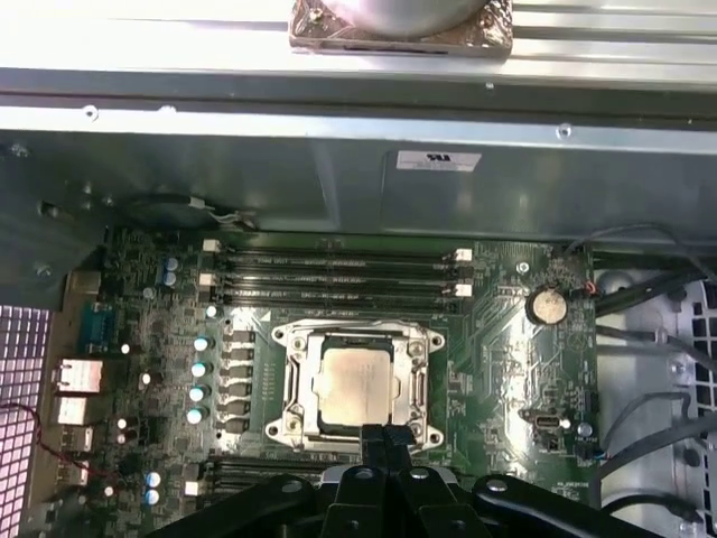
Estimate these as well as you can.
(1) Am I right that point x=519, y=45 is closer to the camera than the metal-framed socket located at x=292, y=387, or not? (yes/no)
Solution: Yes.
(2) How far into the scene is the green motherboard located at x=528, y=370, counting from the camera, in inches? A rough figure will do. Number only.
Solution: 11
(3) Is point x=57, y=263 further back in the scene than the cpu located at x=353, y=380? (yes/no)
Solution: No.
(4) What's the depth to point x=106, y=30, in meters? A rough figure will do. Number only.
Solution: 0.13
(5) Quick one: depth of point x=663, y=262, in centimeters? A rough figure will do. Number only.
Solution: 29
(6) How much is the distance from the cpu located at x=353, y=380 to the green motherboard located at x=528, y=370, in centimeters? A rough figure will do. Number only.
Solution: 11
